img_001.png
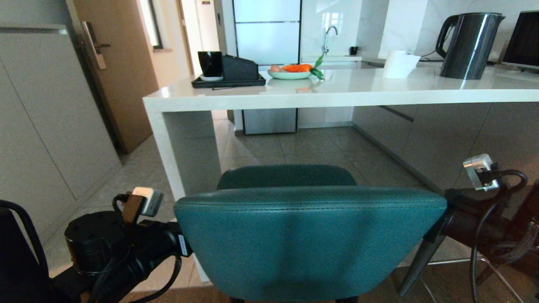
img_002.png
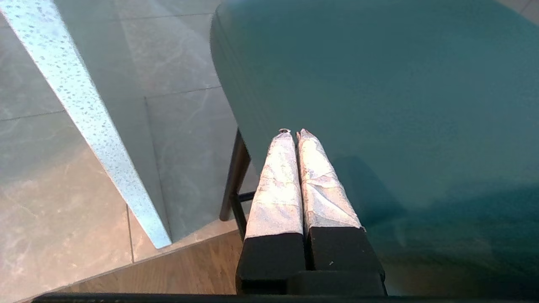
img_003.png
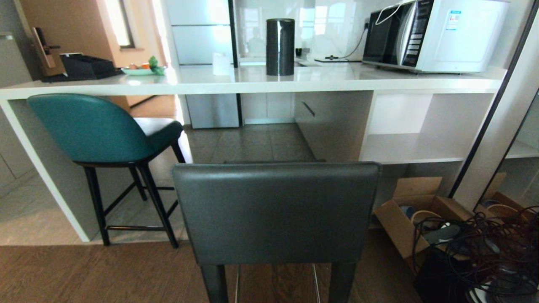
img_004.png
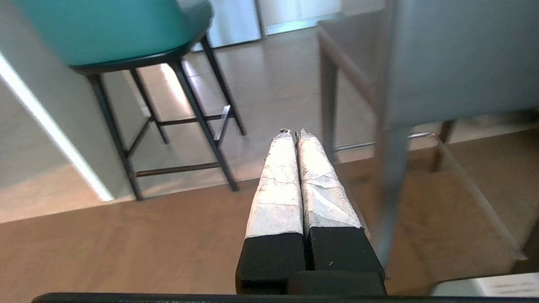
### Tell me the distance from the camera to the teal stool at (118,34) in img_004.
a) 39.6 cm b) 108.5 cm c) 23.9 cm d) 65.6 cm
d

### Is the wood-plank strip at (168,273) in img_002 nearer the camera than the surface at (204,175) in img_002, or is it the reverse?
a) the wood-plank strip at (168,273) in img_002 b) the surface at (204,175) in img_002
a

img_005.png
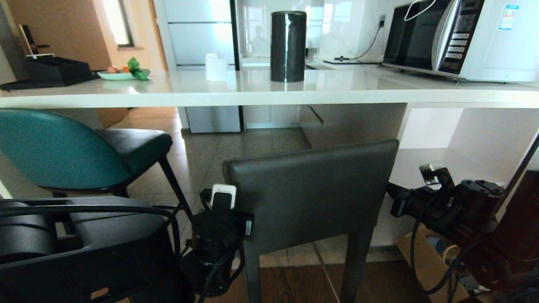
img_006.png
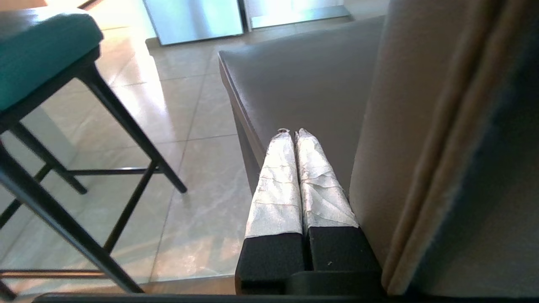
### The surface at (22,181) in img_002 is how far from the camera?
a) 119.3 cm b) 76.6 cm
b

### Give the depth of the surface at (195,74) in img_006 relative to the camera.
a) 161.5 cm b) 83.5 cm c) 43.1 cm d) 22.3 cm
a

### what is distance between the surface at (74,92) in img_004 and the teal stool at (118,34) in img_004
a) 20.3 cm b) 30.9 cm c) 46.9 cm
c

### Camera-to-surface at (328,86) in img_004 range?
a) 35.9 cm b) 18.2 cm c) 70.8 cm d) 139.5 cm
c

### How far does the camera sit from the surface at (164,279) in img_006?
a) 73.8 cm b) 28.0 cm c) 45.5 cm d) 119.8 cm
a

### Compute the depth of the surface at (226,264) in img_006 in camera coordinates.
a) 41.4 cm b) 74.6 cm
b

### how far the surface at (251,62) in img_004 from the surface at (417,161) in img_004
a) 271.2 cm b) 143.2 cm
b

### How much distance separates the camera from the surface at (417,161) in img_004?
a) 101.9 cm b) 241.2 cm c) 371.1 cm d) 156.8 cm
a

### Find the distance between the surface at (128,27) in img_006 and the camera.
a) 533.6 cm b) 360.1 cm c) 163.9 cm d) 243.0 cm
d

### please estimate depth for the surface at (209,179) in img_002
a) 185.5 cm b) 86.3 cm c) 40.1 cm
b

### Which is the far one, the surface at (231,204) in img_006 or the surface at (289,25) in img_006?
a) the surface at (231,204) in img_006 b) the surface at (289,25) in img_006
b

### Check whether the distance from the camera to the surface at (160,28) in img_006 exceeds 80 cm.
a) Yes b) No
a

